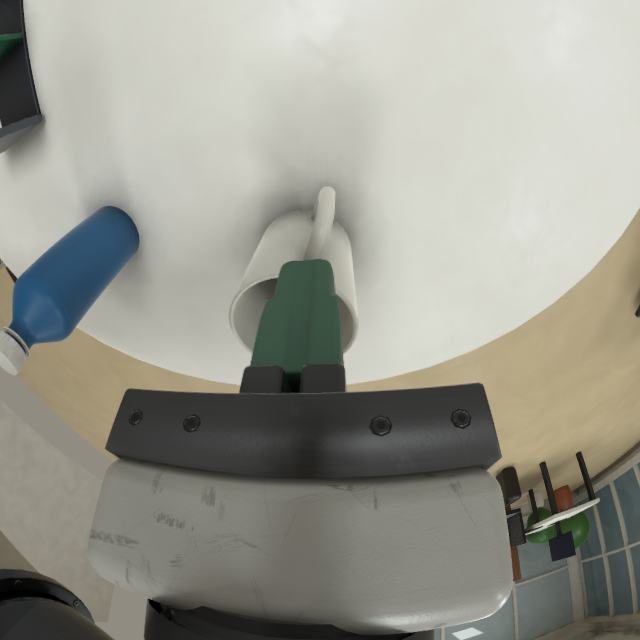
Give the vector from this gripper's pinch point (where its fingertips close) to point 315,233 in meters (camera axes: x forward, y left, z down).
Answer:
(0.047, -0.001, -0.041)

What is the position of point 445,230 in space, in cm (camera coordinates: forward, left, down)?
(26.3, -11.8, -8.4)

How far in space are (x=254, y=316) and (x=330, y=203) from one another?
0.372 ft

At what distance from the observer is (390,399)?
0.213 ft

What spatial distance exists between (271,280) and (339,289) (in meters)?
0.122

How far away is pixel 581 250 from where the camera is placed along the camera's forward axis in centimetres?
25.4

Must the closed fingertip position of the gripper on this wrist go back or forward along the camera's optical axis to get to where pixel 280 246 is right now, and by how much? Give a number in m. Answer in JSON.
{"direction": "forward", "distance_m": 0.077}

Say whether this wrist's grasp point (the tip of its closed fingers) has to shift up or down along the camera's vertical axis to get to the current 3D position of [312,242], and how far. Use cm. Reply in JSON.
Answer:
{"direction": "up", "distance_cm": 3.6}

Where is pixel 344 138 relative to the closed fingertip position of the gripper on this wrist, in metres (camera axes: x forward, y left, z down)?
(0.084, -0.023, -0.134)

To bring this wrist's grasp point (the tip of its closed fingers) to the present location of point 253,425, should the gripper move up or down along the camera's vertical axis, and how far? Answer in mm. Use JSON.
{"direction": "down", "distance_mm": 34}

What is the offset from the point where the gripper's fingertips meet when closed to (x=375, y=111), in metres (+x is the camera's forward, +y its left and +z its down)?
(0.066, -0.047, -0.151)

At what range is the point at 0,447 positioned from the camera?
8.342 ft

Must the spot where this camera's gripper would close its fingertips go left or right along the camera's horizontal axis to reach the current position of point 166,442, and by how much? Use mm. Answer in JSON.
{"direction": "left", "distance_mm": 33}

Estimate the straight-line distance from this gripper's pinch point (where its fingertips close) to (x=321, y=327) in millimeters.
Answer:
43

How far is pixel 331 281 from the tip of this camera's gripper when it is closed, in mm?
24

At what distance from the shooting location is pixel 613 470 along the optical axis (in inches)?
128.12

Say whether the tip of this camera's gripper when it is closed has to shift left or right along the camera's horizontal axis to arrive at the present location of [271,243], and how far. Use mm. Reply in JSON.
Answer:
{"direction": "left", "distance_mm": 32}

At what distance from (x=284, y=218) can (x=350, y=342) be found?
12.1 centimetres

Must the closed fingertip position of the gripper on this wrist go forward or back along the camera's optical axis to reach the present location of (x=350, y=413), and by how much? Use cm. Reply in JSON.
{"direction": "back", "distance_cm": 6.7}

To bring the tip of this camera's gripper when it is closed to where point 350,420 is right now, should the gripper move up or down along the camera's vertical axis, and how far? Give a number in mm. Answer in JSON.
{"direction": "down", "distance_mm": 32}
